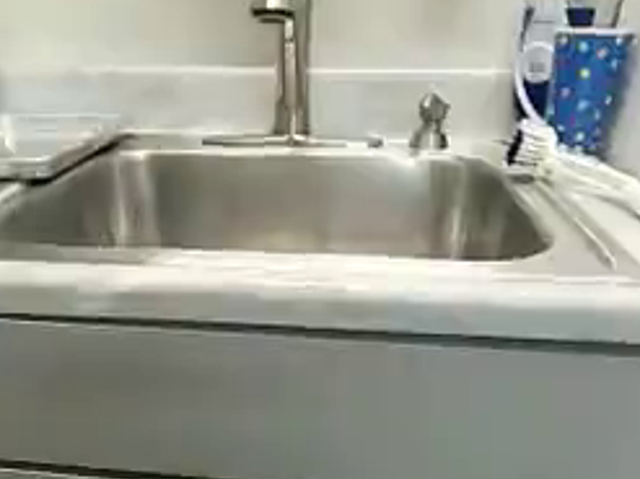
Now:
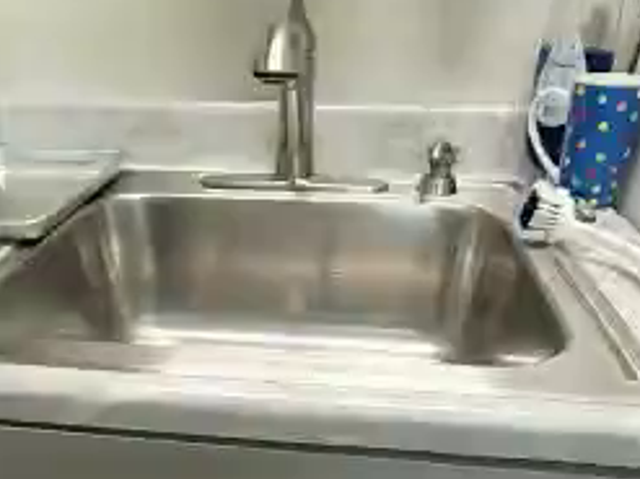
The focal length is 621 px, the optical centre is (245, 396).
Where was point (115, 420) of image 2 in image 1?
[122, 310]
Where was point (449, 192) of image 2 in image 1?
[440, 147]
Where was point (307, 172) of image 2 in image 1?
[304, 129]
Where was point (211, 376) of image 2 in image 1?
[213, 268]
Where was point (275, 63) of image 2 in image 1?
[274, 2]
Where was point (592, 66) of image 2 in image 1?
[573, 20]
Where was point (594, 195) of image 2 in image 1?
[578, 142]
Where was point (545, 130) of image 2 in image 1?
[531, 86]
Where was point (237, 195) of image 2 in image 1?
[236, 151]
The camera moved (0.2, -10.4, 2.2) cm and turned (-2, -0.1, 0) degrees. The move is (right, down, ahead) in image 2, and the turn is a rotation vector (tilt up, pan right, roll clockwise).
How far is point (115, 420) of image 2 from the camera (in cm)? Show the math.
Same point in image 1: (122, 310)
Lens distortion: small
Corrected for the turn = (122, 310) rotated by (2, 0.1, 0) degrees = (122, 288)
Shift in y = 288 − 420 = -132 px
Pixels from centre = 288 − 396 = -108 px
Depth = (focal length × move down − pixels from centre × move ahead) ÷ shift = (621 × (-10.4) − (-108) × 2.2) ÷ (-132) = (-6458.4 − (-237.6)) ÷ (-132) = -6220.8 ÷ (-132) = 47.1 cm
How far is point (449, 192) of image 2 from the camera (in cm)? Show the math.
Same point in image 1: (440, 147)
Lens distortion: small
Corrected for the turn = (440, 147) rotated by (2, 0.1, 0) degrees = (444, 121)
Shift in y = 121 − 192 = -71 px
Pixels from centre = 121 − 396 = -275 px
Depth = (focal length × move down − pixels from centre × move ahead) ÷ shift = (621 × (-10.4) − (-275) × 2.2) ÷ (-71) = (-6458.4 − (-605)) ÷ (-71) = -5853.4 ÷ (-71) = 82.4 cm
